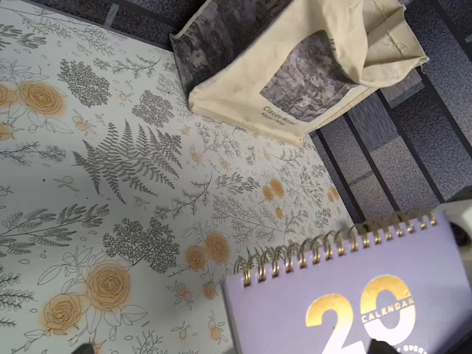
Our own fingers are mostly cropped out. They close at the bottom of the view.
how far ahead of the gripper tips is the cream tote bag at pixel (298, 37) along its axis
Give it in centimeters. approx. 42.3 centimeters
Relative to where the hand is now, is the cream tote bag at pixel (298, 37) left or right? right
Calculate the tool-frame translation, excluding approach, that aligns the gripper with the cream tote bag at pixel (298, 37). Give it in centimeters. 10.6 centimeters right and 9.9 centimeters up
